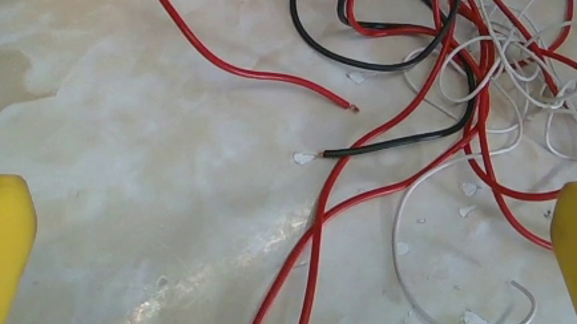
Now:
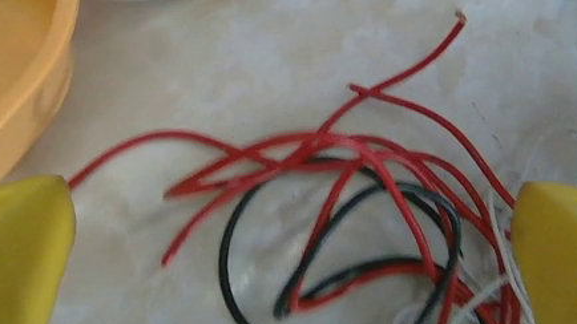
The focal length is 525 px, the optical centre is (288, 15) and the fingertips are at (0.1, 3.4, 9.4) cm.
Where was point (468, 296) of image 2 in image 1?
[456, 45]
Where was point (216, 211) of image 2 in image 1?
out of view
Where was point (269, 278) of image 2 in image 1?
[323, 18]
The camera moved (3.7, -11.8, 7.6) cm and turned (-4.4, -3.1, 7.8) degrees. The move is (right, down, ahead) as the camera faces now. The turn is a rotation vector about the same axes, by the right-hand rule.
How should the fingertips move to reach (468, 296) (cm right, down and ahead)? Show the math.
Same point in image 1: (456, 45)
Lens distortion: small
Corrected for the turn = (456, 45) rotated by (4.4, 3.1, -7.8) degrees = (488, -21)
Parallax in y = -21 - 296 = -317 px
Pixels from centre = -21 - 15 = -36 px
Depth = (focal length * move down - pixels from centre * move ahead) / parallax = (525 * (-11.8) - (-36) * 7.6) / (-317) = (-6195 - (-273.6)) / (-317) = -5921.4 / (-317) = 18.7 cm
Right of the camera ~ 6.5 cm
Down from the camera ~ 10.2 cm
Offset = (right, down, depth) - fingertips = (6.5, 10.2, 18.7) - (0.1, 3.4, 9.4) = (6.4, 6.8, 9.3) cm
Between the fingers? no
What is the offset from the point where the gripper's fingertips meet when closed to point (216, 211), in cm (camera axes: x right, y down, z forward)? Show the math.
Same point in image 1: out of view, so can't triangulate
Depth ~ 19.6 cm
Right of the camera = (x - centre x) * depth / focal length = (216 - 288) * 19.6 / 525 = -2.7 cm
Down from the camera = (y - centre y) * depth / focal length = (211 - 15) * 19.6 / 525 = 7.3 cm
Offset = (right, down, depth) - fingertips = (-2.7, 7.3, 19.6) - (0.1, 3.4, 9.4) = (-2.8, 3.9, 10.2) cm
Between the fingers? no
